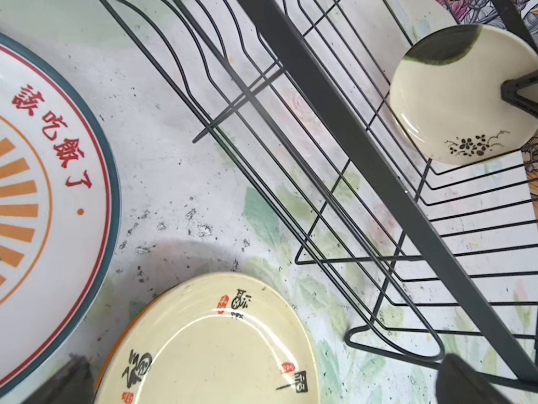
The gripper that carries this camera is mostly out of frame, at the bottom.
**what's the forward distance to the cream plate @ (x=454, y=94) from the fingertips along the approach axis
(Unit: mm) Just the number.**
329

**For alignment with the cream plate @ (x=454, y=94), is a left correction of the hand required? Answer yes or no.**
No

